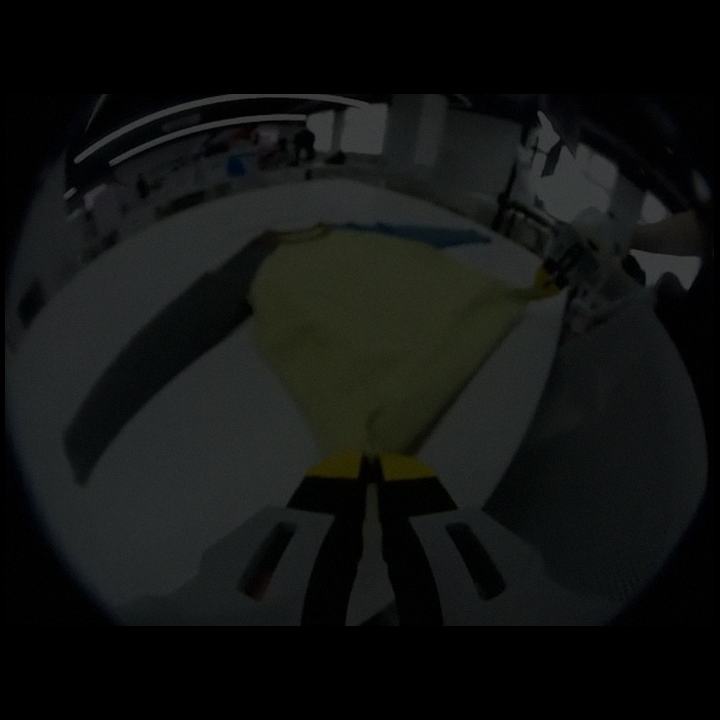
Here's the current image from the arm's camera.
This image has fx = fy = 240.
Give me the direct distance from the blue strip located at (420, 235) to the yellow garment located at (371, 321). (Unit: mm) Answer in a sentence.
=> The 3D distance between the blue strip located at (420, 235) and the yellow garment located at (371, 321) comes to 323 millimeters.
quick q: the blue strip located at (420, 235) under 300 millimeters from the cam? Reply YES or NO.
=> NO
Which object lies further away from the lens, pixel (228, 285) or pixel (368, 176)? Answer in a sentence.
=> Between pixel (228, 285) and pixel (368, 176), the object deeper in the scene is pixel (368, 176).
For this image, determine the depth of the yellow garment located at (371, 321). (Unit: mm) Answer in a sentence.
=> In camera coordinates, the yellow garment located at (371, 321) has a depth of 233 millimeters.
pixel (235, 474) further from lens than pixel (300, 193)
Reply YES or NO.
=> NO
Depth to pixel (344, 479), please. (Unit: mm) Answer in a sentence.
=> From where the picture was taken, pixel (344, 479) is about 86 millimeters away.
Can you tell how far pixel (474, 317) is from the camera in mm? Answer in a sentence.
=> The camera sees pixel (474, 317) at a depth of 261 millimeters.
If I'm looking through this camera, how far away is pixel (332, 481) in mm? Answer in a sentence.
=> The distance between the camera and pixel (332, 481) comes out to 84 millimeters.
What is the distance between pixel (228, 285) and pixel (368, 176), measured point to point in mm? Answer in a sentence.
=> In the real scene, pixel (228, 285) and pixel (368, 176) are separated by 2645 millimeters, point to point.
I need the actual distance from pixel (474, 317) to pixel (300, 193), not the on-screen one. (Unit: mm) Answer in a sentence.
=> Pixel (300, 193) lies at a distance from pixel (474, 317) of about 786 millimeters.
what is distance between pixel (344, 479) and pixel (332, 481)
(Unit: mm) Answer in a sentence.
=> The distance from pixel (344, 479) to pixel (332, 481) is 5 millimeters.
